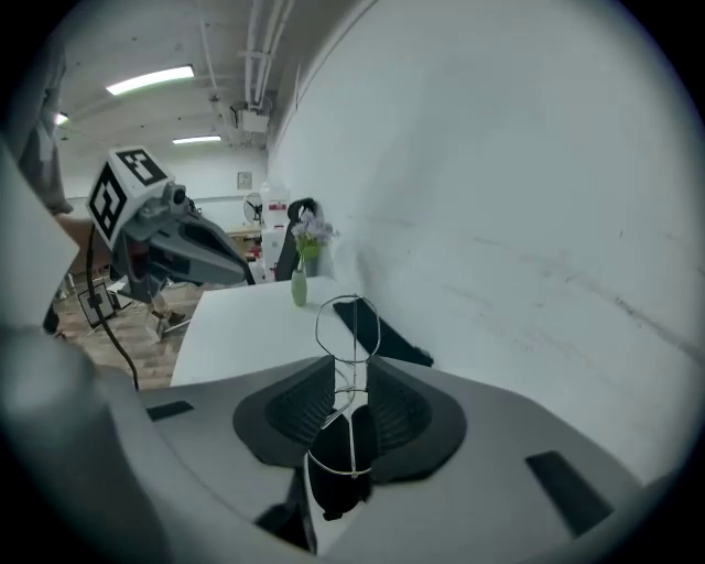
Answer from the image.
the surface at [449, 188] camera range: 282 millimeters
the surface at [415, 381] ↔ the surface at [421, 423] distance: 20 millimeters
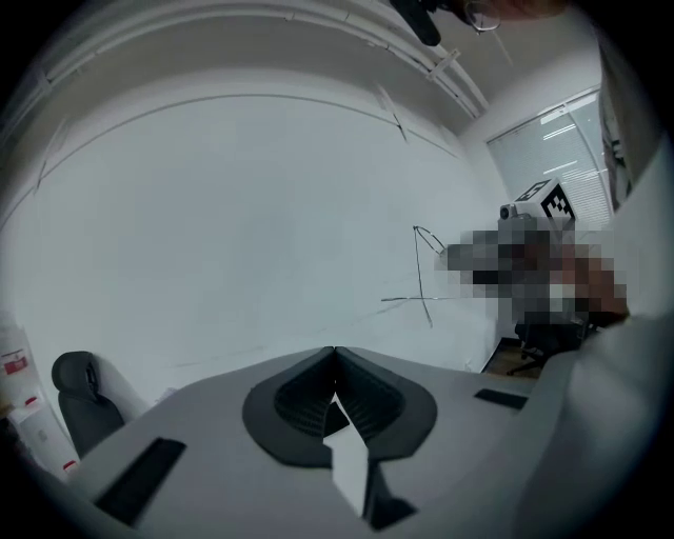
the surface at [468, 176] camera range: 1204 millimeters
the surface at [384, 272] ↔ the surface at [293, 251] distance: 363 millimeters
